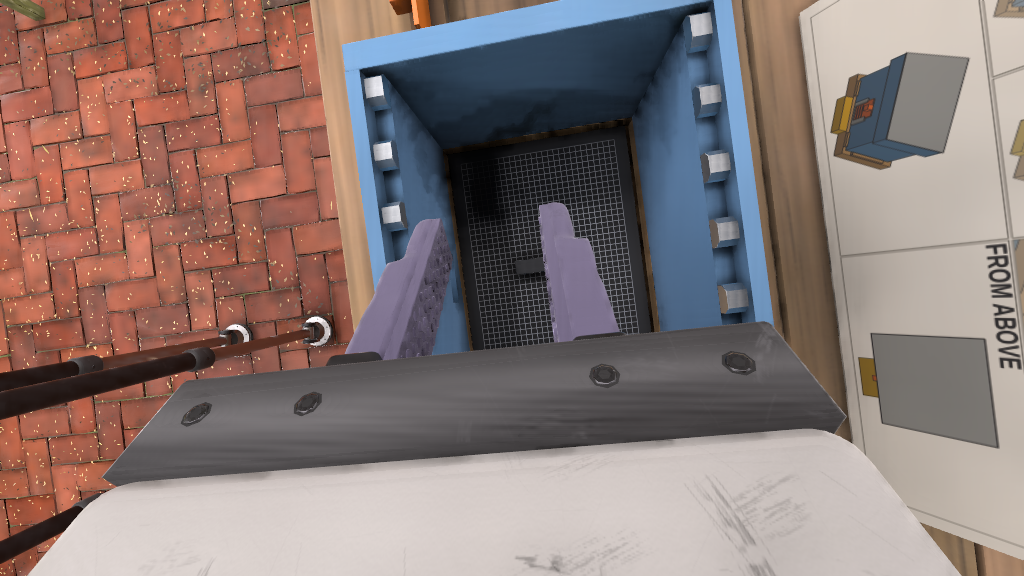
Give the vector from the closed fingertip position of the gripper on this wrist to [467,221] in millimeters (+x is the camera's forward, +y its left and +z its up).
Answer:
(180, 32, 37)

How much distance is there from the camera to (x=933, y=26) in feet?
0.822

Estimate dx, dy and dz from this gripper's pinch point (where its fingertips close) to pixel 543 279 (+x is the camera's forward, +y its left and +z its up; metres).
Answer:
(0.175, -0.035, -0.015)

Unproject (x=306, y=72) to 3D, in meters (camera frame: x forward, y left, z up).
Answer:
(1.221, 0.674, 0.707)

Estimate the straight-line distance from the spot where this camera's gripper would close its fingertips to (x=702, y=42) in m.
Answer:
0.149

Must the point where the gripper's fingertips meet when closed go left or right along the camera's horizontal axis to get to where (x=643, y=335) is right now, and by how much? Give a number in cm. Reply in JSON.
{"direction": "right", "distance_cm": 3.1}

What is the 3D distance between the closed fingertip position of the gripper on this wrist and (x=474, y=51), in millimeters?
110

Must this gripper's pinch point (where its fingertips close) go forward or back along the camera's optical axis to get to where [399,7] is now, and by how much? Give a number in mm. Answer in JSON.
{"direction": "forward", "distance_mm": 149}

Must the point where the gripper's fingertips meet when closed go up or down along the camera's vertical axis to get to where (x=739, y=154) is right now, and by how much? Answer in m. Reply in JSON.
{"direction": "up", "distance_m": 0.042}

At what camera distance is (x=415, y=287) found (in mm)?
110

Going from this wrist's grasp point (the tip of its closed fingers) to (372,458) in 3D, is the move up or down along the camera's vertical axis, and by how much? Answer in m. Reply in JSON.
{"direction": "down", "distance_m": 0.047}

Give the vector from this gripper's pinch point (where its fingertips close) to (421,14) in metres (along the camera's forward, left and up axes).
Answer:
(0.150, 0.066, 0.199)

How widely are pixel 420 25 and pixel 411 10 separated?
0.98 inches

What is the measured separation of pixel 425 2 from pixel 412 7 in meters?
0.039

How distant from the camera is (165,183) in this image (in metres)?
1.276

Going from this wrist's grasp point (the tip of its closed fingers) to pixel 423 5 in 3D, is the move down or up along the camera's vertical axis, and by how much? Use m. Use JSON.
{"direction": "up", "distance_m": 0.214}

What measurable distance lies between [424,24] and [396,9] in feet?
0.078

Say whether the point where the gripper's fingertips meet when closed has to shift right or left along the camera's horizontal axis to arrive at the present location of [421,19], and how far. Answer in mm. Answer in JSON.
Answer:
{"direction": "left", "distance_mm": 65}

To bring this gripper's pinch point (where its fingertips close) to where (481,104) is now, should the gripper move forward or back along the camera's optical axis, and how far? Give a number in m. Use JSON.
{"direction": "forward", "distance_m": 0.099}

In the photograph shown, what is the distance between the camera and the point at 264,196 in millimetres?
1240
